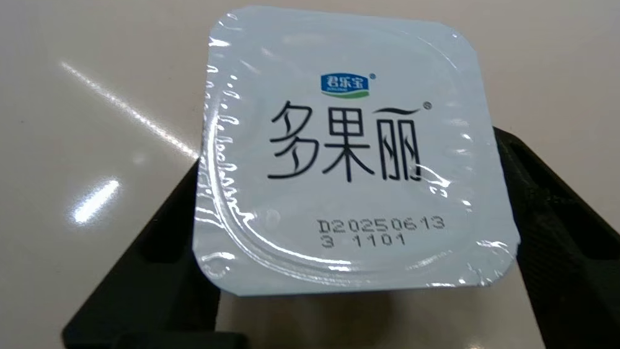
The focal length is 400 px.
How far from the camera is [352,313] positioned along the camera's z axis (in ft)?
0.444

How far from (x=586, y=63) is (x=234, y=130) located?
0.615 feet

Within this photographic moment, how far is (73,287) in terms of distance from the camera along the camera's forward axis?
13.4 centimetres

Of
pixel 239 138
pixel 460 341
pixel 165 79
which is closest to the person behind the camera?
pixel 239 138

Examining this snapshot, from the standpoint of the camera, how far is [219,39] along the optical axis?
0.300 feet

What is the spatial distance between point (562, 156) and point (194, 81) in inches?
6.18

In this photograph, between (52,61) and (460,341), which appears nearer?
(460,341)

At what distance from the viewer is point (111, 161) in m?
0.152

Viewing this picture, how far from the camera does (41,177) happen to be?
0.148m

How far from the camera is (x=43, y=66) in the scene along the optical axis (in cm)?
16.6

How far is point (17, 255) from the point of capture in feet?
0.447

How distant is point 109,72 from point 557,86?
7.73 inches

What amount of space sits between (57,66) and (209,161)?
4.92 inches

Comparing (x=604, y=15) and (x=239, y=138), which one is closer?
(x=239, y=138)

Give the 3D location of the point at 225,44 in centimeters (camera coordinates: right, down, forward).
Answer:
(-1.9, -2.9, 9.1)

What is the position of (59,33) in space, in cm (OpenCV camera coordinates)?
(-10.5, -5.9, 17.3)

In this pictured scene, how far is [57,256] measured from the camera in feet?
0.450

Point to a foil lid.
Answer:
[349, 154]
